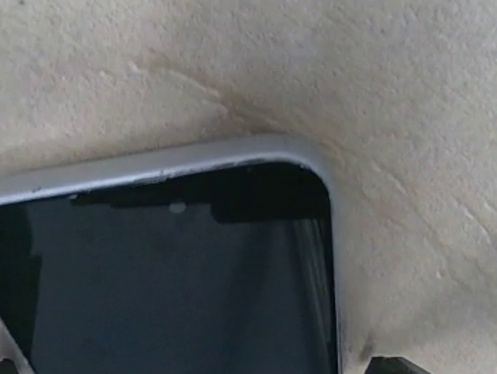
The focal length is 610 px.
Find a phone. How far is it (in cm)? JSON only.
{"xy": [149, 258], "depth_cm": 11.9}
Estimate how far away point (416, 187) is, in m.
0.122
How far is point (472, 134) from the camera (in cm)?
11.5
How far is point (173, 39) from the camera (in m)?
0.099
